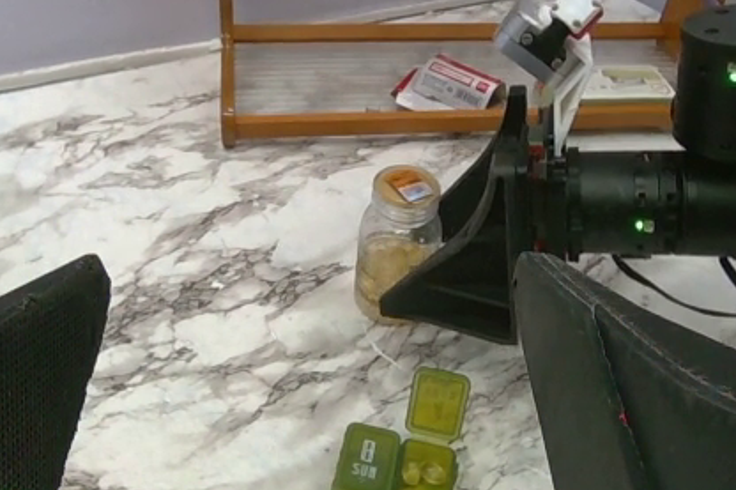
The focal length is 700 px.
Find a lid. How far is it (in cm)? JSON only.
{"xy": [439, 393], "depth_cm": 34.9}
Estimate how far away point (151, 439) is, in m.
0.371
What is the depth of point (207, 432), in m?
0.376
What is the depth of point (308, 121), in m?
0.569
